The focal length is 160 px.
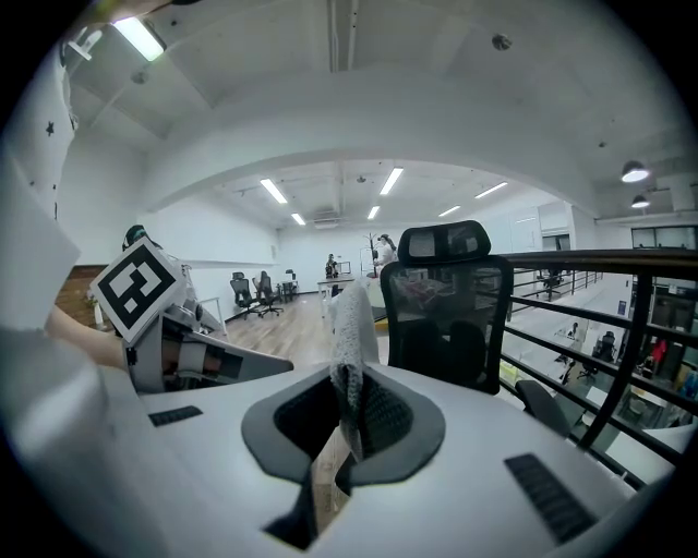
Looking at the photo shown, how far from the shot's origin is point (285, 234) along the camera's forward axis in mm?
5248

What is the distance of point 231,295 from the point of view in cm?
350.6

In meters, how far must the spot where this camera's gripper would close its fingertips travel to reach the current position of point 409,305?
0.56

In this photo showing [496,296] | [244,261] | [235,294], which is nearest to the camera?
[496,296]

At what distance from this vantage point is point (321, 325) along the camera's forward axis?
113.85 inches

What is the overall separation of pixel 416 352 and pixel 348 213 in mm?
5219

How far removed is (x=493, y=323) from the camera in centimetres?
46.6

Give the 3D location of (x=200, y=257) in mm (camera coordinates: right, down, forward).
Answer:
(-2875, -465, 2475)

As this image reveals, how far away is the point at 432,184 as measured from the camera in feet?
12.24

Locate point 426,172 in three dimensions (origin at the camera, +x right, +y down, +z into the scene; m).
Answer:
(1.786, -2.573, 3.247)

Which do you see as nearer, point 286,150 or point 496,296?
point 496,296

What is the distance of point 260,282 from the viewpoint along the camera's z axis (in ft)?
11.85

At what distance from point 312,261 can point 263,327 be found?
2907 mm

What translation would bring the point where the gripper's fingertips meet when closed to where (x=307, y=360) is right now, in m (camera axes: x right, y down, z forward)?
(-0.493, 0.840, 1.635)

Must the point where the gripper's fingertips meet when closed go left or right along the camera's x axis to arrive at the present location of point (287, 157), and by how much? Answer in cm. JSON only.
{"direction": "left", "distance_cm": 58.9}

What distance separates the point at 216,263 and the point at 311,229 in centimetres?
305.3

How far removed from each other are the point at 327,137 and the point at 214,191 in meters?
3.13

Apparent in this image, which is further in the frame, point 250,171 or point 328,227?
point 328,227

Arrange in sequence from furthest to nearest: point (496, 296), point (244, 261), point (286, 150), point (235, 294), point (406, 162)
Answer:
point (244, 261) > point (235, 294) > point (406, 162) > point (286, 150) > point (496, 296)

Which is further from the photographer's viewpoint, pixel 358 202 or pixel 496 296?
pixel 358 202

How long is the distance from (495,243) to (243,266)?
23.829 ft

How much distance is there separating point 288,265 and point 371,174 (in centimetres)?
375.0

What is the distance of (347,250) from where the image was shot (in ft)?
17.76

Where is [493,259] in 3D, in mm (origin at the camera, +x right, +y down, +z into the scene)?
(519, -81, 486)

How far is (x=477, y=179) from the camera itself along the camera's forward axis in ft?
10.46

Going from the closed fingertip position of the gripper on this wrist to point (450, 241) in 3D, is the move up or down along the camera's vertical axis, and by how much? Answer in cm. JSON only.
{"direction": "up", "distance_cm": 21.1}

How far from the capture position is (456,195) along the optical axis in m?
4.21
